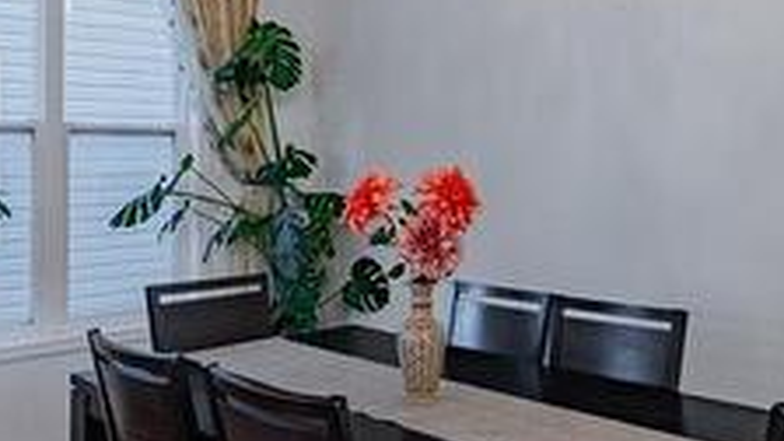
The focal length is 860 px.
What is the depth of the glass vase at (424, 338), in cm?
213.1
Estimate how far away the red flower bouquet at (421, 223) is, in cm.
208.4
